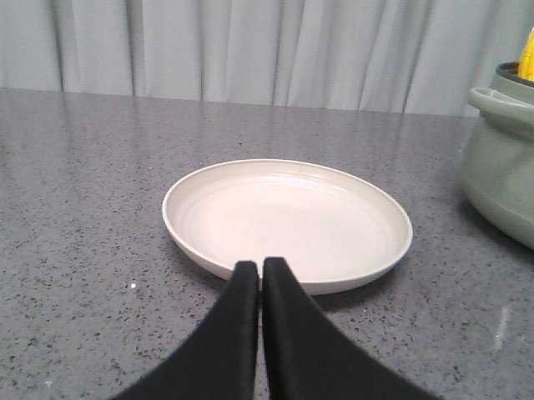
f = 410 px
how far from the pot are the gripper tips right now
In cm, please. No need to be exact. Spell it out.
Thirty centimetres.

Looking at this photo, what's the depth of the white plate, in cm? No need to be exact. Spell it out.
Thirty-four centimetres.

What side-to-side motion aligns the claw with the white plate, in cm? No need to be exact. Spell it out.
Seven centimetres right.

